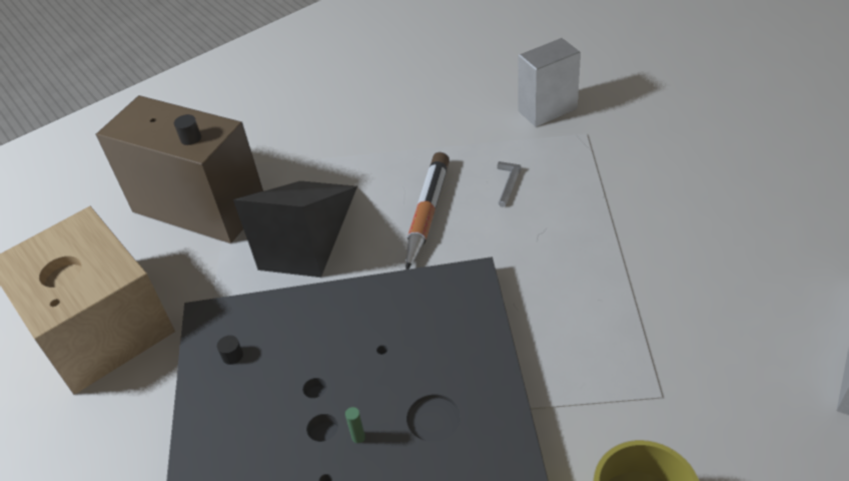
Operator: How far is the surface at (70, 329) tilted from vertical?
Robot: about 0 deg
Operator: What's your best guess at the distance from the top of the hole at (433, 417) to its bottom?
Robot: about 0.004 meters
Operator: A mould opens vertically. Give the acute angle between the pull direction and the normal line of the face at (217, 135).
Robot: about 0 deg
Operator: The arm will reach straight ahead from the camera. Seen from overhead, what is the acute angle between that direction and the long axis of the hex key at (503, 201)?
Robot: about 24 deg
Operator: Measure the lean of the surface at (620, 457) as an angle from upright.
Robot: about 0 deg
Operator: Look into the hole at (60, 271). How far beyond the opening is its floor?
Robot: about 0.008 meters
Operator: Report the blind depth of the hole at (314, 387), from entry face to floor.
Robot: about 0.009 meters
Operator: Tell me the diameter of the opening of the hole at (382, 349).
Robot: about 0.007 meters
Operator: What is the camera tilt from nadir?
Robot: about 44 deg
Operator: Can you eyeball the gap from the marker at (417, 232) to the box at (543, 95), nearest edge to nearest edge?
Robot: about 0.080 meters
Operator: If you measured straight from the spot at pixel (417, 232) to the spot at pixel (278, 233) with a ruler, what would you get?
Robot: about 0.096 meters
